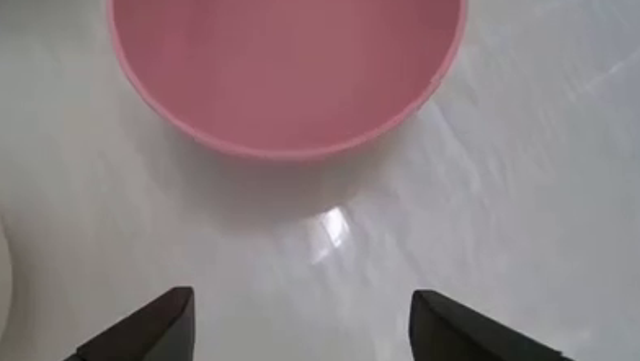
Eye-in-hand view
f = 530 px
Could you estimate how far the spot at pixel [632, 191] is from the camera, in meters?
About 0.289m
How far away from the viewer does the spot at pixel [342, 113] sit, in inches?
About 10.5in
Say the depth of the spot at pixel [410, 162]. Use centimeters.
About 28.4cm
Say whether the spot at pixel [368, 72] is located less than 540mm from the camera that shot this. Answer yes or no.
Yes
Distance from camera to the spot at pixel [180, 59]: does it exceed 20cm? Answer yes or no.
Yes
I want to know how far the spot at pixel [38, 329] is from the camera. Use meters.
About 0.239m
